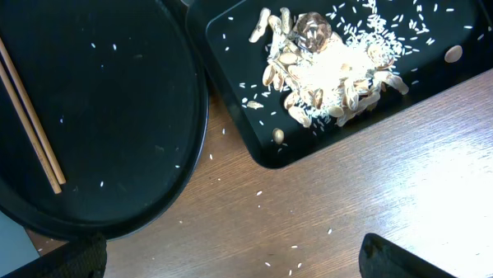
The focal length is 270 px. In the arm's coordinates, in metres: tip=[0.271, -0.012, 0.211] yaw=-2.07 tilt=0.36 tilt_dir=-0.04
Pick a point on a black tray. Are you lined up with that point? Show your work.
Black tray: at (236, 65)
Spot straight below the gripper: (262, 162)
Error right in the image ≈ -0.031 m
Error up in the image ≈ 0.104 m
Image right, in the arm's axes = (cos(yaw), sin(yaw)) = (cos(-2.07), sin(-2.07)) = (-0.479, -0.878)
Image up, in the arm's axes = (-sin(yaw), cos(yaw)) = (0.878, -0.479)
Move = error right · image right + error up · image up = -0.031 · (-0.479, -0.878) + 0.104 · (0.878, -0.479) = (0.106, -0.023) m
Target = tip + move = (0.271, -0.012) + (0.106, -0.023) = (0.377, -0.035) m
Length of the move = √(0.106² + (-0.023)²) = 0.108 m
Lined up (within 0.02 m)? 0.108 ≥ 0.02, so no
